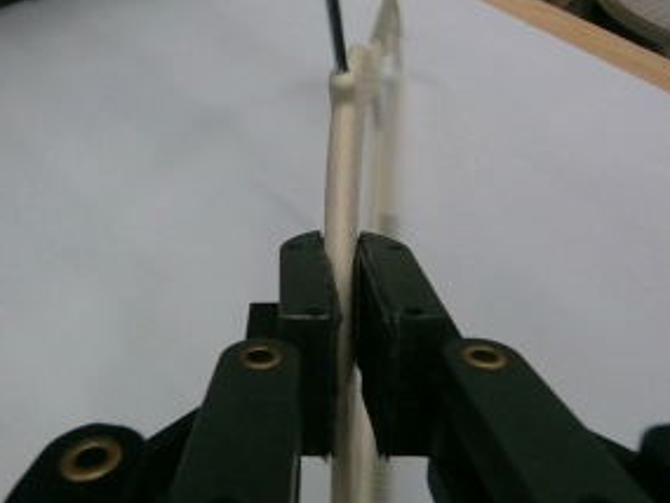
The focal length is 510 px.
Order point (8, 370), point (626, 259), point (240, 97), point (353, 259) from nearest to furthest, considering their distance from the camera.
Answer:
point (353, 259) → point (8, 370) → point (626, 259) → point (240, 97)

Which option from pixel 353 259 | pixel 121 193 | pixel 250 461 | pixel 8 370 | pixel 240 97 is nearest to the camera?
pixel 250 461

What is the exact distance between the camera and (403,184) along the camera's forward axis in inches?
10.75

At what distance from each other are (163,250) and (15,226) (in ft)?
0.223

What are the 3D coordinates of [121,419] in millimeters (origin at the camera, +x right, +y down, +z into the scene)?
(-76, 60, 177)

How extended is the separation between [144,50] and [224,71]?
0.054 m

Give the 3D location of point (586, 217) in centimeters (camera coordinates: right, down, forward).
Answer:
(13.1, -1.8, 27.8)

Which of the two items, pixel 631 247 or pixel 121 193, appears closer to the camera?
pixel 121 193

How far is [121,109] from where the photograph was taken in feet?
0.905

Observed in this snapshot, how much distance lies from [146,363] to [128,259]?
2.00 inches

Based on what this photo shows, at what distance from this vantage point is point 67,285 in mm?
205

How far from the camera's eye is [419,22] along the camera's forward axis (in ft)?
1.248

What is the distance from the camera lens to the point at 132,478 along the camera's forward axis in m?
0.053

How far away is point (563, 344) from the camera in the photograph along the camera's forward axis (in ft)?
0.747

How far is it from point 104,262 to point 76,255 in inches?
0.52

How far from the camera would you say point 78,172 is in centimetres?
24.3

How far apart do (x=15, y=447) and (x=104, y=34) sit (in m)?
0.259

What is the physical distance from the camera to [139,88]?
28.9cm

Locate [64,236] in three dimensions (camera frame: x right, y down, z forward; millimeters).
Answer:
(-121, -7, 220)

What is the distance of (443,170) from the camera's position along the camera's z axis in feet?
0.933

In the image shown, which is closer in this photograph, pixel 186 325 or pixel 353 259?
pixel 353 259

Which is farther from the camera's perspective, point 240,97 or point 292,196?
point 240,97

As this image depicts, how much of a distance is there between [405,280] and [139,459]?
51 millimetres
